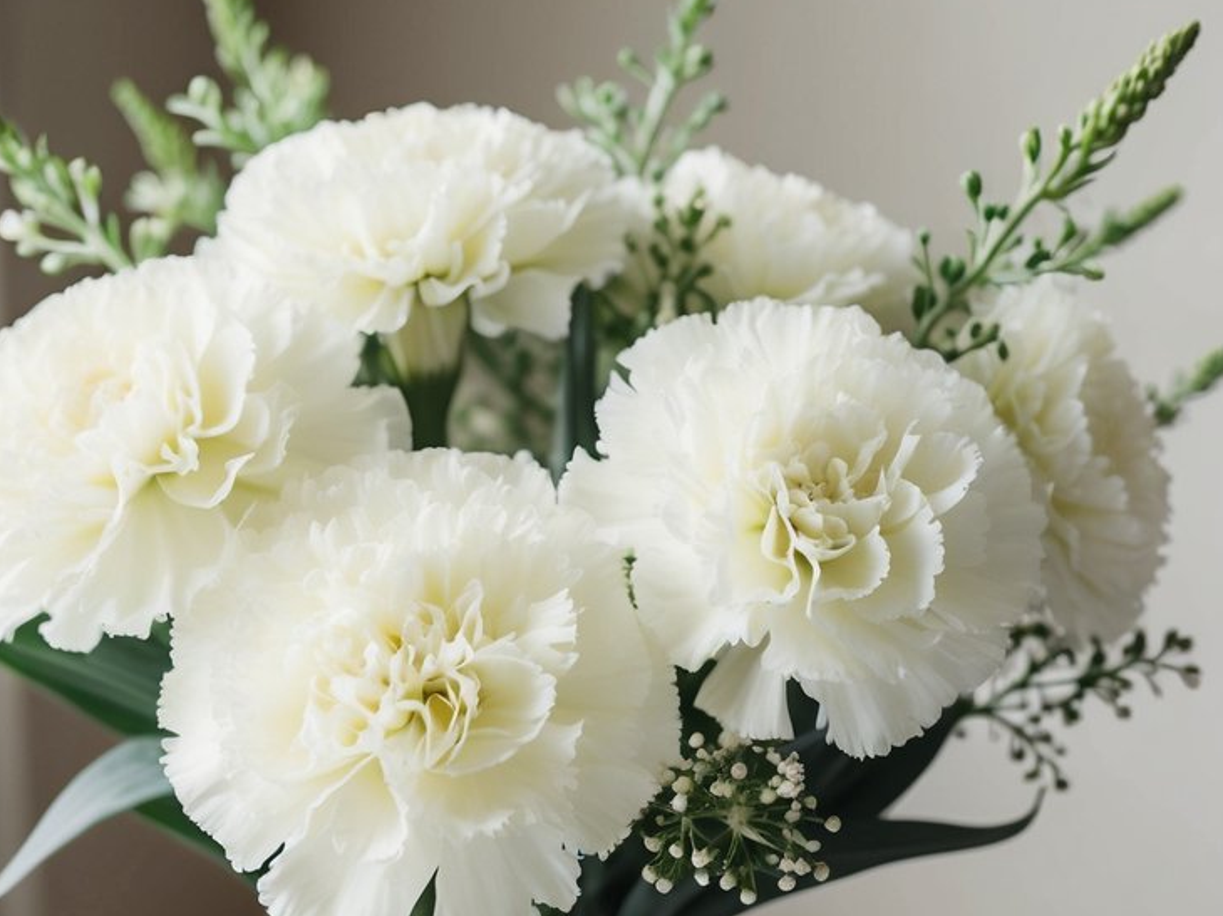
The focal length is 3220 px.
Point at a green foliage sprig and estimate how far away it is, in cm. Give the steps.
Pixel: (1044, 193)
Opposite edges: (922, 344), (1195, 25)
Size in pixels = √((1195 − 922)² + (344 − 25)²) = 420 px
Physical size ≈ 8.5 cm
Depth = focal length × physical size / size in pixels = 3220 × 8.5 / 420 = 65.2 cm
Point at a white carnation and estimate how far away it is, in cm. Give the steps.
Pixel: (417, 702)
Opposite edges: (225, 848), (617, 555)
Size in pixels = √((617 − 225)² + (848 − 555)²) = 489 px
Physical size ≈ 9.0 cm
Depth = focal length × physical size / size in pixels = 3220 × 9.0 / 489 = 59.3 cm
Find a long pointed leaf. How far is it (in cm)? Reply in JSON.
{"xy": [841, 866], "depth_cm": 70.5}
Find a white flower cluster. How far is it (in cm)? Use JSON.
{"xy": [505, 583], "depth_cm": 59.6}
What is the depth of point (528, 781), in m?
0.589
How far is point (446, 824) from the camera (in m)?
0.586
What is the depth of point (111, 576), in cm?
61.5
